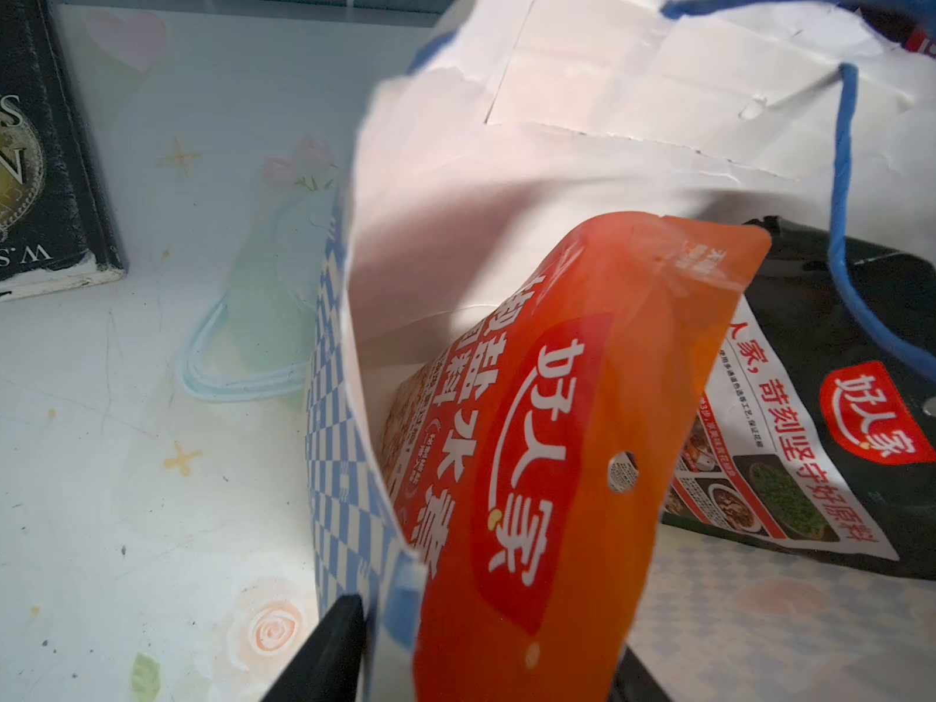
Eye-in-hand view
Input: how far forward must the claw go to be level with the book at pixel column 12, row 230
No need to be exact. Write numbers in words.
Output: Twenty centimetres.
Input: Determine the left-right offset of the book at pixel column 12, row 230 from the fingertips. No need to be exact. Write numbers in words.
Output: Left twenty-eight centimetres.
